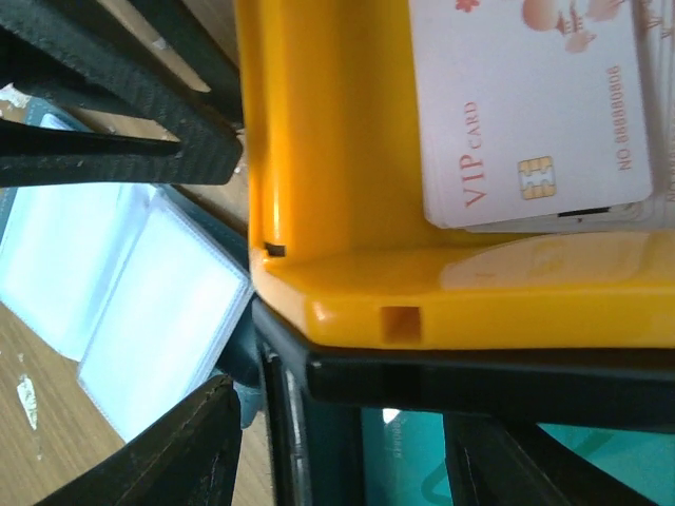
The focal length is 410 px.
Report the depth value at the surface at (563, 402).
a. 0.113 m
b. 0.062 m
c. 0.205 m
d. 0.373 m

b. 0.062 m

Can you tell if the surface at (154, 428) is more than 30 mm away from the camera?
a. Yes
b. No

a. Yes

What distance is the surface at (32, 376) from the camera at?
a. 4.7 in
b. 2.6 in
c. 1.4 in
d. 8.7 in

d. 8.7 in

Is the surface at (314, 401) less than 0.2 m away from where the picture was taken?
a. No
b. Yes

b. Yes

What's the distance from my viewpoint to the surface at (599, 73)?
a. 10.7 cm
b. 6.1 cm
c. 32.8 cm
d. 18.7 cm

a. 10.7 cm

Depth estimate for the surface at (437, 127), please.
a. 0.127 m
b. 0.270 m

a. 0.127 m

